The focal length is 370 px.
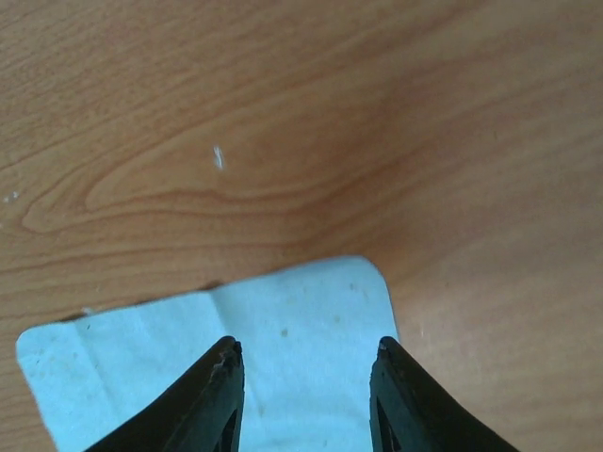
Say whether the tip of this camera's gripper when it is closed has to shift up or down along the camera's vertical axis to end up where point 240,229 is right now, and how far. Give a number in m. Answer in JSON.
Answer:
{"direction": "up", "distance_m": 0.031}

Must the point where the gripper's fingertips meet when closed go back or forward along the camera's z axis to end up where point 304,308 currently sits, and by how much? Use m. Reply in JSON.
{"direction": "forward", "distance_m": 0.027}

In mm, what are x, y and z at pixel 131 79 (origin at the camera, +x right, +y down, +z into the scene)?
(-54, -46, 115)

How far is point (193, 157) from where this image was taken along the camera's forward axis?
11.8cm

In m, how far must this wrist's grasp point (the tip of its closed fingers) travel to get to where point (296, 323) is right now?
0.029

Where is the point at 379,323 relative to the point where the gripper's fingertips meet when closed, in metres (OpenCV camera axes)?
(0.024, 0.000, 0.025)

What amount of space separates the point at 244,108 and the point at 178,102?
0.070 ft

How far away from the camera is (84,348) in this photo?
0.136 meters

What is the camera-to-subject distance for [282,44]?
0.108 meters

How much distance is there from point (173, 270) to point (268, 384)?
0.170ft

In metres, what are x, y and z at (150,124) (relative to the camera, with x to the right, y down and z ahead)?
(-0.048, -0.032, 0.117)

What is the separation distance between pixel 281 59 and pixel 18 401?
16.4 cm

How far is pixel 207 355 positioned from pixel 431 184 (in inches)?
3.09

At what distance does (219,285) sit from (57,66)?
8.8 centimetres

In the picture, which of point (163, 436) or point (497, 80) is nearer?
point (163, 436)

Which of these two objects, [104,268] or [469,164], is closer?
[469,164]

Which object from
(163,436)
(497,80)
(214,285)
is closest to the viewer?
(163,436)

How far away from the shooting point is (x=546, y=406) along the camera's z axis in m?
0.120

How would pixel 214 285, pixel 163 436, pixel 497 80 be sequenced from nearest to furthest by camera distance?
1. pixel 163 436
2. pixel 497 80
3. pixel 214 285

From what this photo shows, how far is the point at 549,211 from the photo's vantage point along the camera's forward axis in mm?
108

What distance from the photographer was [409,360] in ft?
0.257

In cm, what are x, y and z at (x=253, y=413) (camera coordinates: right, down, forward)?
(-1.7, 6.9, 13.3)

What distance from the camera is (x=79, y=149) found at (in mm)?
122

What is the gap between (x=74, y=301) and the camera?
0.436 ft

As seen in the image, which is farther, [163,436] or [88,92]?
[88,92]

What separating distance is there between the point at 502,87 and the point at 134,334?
0.474ft

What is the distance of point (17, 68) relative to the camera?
0.119m
